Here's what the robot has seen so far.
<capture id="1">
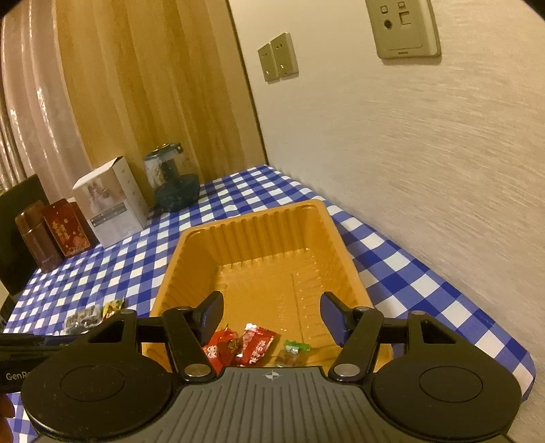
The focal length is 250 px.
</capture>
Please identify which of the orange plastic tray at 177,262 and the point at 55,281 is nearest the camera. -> The orange plastic tray at 177,262
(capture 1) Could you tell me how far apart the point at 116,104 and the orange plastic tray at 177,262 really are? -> 21.3 inches
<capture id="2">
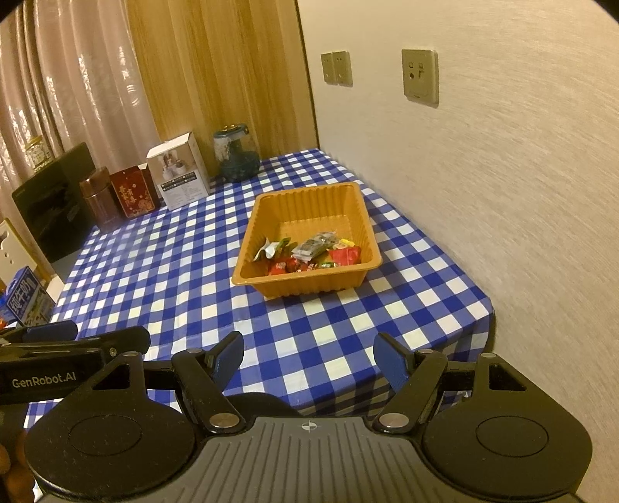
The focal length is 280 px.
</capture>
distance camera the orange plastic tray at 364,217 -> 18.7 inches
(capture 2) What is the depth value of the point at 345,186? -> 22.7 inches
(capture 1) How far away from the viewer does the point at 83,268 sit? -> 19.9 inches
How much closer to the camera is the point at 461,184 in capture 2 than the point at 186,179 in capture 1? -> 9.3 inches
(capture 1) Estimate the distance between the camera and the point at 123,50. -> 18.3 inches
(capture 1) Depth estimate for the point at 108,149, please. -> 22.8 inches
